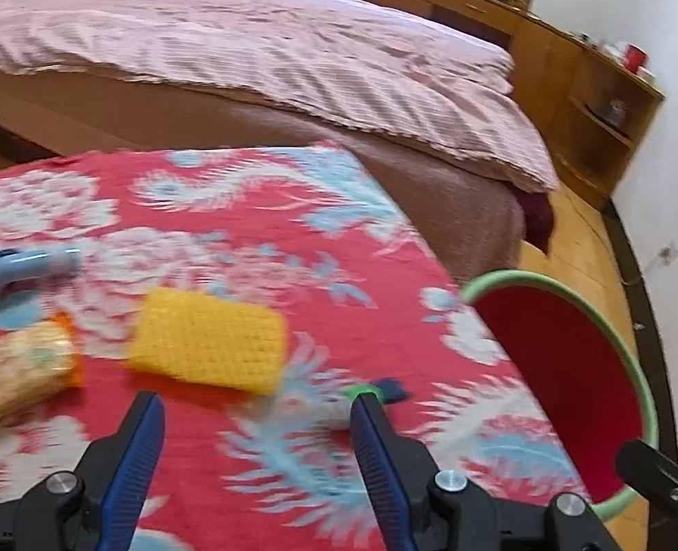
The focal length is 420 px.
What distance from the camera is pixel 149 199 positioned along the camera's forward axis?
0.302m

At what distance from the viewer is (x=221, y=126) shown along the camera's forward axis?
0.759 m

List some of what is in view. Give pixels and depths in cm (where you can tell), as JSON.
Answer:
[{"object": "small green bottle", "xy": [336, 411], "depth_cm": 21.7}, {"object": "light blue handle", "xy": [27, 271], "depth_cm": 20.3}, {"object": "pink cover", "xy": [241, 44], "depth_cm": 80.8}, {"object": "yellow foam net", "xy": [210, 343]}, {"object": "orange snack packet", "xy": [0, 384], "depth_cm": 14.8}]

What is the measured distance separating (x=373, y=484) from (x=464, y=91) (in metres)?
0.903

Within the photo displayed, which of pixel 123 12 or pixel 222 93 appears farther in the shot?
pixel 123 12

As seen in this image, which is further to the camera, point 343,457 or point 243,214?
point 243,214

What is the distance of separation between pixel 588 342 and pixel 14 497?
0.499m

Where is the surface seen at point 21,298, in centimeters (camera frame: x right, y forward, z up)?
(-19.3, 20.6, -1.3)

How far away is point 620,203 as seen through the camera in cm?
191.4

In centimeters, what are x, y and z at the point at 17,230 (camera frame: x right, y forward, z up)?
(-23.2, 24.3, 3.7)

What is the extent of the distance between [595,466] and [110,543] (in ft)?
1.498

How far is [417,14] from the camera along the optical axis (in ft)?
8.290

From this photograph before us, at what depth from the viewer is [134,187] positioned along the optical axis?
30.9 cm

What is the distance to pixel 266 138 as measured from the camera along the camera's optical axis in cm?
74.8

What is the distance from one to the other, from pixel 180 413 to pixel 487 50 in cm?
195.5

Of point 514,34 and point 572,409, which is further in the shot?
point 514,34

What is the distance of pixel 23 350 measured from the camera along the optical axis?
16.3 centimetres

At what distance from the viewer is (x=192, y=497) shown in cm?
16.4
